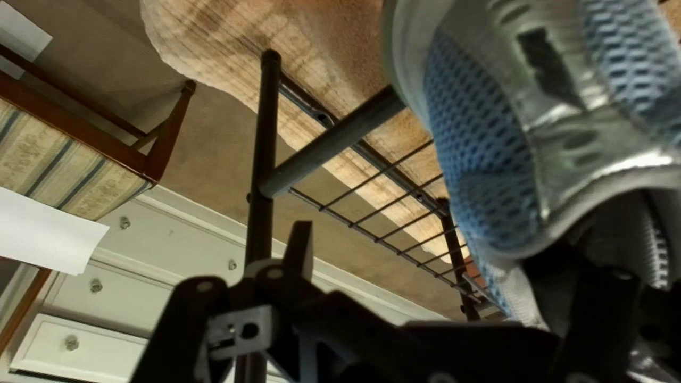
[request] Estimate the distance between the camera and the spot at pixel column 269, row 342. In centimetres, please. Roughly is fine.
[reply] 12 cm
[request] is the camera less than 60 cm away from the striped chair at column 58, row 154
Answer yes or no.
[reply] no
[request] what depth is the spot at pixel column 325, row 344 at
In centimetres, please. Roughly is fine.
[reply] 9 cm
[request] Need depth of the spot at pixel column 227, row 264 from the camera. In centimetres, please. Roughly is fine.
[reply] 165 cm
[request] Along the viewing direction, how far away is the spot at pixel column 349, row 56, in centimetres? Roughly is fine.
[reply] 35 cm
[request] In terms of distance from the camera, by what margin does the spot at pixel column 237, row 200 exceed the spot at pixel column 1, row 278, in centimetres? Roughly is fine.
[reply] 58 cm
